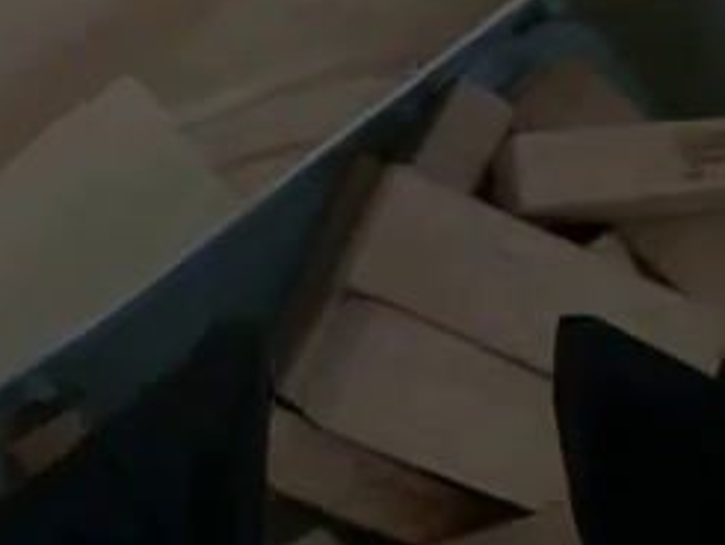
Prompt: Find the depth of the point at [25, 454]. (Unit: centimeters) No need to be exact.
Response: I'd estimate 20 centimeters.

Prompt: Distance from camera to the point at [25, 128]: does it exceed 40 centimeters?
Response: No

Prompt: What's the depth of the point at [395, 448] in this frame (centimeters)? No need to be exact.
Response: 18 centimeters, roughly.

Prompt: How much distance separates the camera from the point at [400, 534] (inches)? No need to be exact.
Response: Depth: 8 inches.

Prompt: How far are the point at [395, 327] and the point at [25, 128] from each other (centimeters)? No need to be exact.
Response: approx 10 centimeters

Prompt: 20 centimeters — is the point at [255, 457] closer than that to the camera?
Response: Yes

